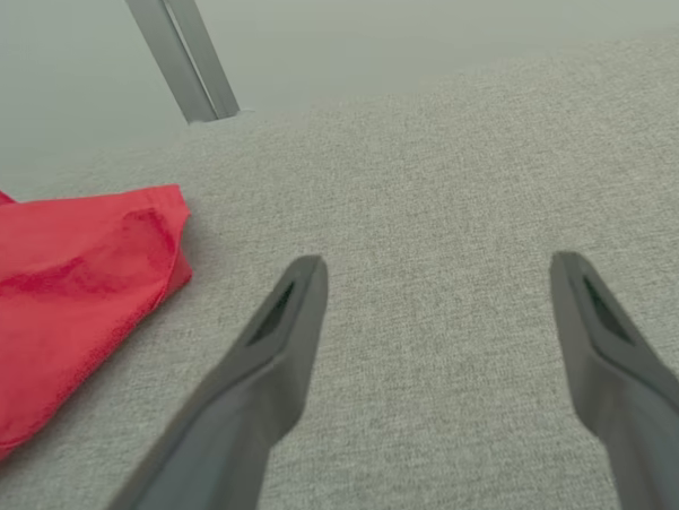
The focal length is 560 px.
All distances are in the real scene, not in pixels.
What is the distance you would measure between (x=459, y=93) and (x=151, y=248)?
0.720ft

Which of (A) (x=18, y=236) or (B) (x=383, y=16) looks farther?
(B) (x=383, y=16)

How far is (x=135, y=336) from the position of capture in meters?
0.25

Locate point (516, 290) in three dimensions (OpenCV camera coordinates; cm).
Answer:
(6.9, 1.4, 21.1)

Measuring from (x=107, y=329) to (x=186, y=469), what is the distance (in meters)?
0.18

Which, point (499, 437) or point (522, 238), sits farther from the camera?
point (522, 238)

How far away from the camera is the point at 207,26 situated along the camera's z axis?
69.2 cm

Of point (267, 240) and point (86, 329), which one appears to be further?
point (267, 240)

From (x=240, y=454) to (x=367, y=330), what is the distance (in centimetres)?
14.4

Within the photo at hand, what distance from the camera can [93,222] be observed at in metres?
0.28

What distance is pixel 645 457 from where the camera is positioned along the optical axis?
2.63 inches

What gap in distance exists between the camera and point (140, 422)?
0.21 m

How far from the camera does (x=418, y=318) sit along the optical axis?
0.21 meters

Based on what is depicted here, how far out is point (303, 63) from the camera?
71.7 centimetres

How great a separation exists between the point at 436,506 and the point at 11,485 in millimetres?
148

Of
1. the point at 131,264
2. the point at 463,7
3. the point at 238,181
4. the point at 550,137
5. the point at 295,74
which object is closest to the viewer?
the point at 131,264

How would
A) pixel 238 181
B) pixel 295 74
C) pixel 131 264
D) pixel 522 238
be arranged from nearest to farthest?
pixel 522 238 → pixel 131 264 → pixel 238 181 → pixel 295 74

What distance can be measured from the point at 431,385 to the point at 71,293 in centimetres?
15.7

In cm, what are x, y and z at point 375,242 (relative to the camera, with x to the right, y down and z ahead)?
(1.7, -0.6, 25.4)

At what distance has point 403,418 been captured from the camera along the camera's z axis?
0.608ft

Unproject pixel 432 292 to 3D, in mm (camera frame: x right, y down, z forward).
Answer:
(37, 15, 222)

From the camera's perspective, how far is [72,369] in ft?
0.72

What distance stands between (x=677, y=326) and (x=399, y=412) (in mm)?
100
